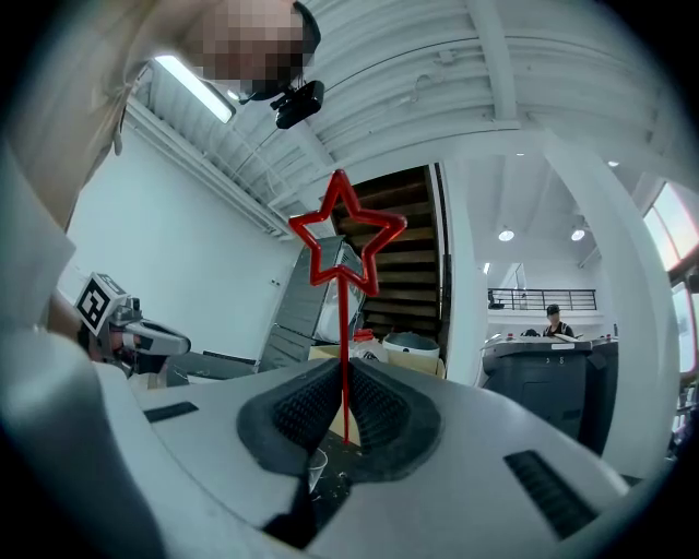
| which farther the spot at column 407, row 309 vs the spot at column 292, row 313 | The spot at column 407, row 309. |
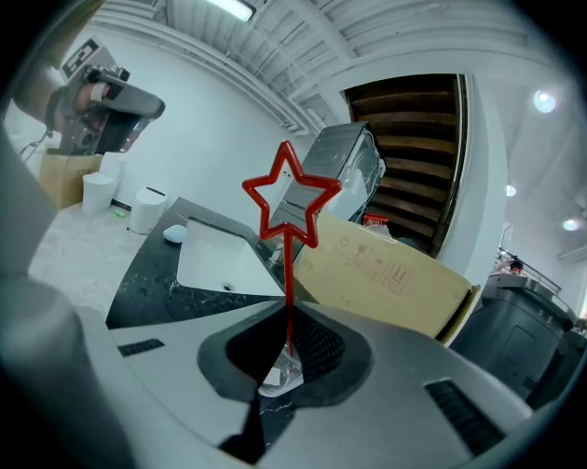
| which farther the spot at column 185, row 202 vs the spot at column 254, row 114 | The spot at column 254, row 114. |
